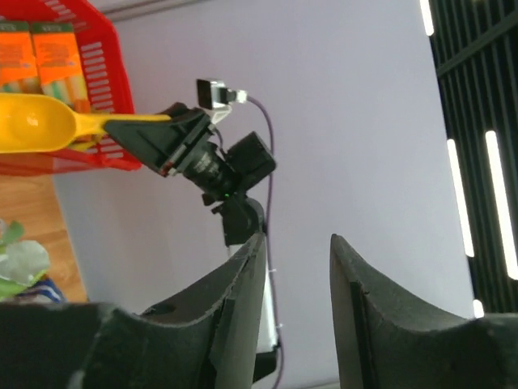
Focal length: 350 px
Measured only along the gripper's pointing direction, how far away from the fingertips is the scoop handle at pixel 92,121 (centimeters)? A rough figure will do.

Around 23 centimetres forward.

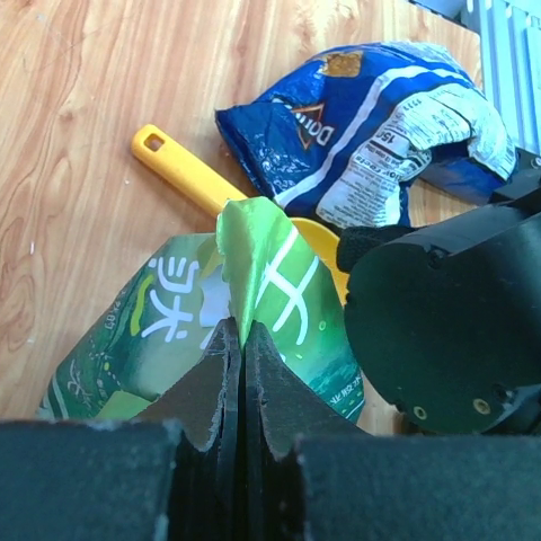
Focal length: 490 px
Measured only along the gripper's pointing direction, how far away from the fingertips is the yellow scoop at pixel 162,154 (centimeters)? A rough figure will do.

Around 18 centimetres forward.

